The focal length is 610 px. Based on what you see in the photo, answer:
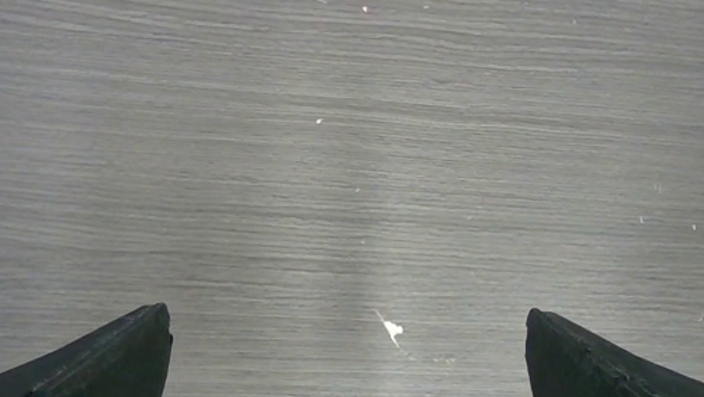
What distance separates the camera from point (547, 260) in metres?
0.36

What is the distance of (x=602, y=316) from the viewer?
1.175 ft

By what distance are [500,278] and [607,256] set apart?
0.07m

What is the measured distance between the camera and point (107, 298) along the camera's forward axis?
1.099ft

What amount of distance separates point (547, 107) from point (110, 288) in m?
0.28

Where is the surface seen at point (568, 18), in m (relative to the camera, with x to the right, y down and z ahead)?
(0.132, -0.109, 0.378)

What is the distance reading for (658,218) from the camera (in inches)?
14.50

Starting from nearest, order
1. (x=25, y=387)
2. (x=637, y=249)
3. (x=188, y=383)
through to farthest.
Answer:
(x=25, y=387) → (x=188, y=383) → (x=637, y=249)

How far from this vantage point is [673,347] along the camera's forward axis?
360 millimetres

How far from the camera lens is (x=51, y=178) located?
0.34m

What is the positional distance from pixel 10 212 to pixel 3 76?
76 millimetres

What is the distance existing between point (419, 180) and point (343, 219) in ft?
0.17

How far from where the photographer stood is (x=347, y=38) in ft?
1.20

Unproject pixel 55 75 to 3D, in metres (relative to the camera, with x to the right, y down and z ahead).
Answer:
(-0.166, -0.069, 0.347)

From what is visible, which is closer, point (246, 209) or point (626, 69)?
point (246, 209)

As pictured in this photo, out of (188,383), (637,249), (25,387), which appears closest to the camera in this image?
(25,387)

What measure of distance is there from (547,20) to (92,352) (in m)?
0.34

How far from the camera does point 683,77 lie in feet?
1.25

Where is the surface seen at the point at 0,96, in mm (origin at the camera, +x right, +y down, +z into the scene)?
(-195, -57, 343)

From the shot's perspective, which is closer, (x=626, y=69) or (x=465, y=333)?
(x=465, y=333)

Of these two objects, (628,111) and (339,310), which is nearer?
(339,310)

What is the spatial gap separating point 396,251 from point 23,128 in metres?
0.22

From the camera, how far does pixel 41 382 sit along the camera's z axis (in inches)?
3.66
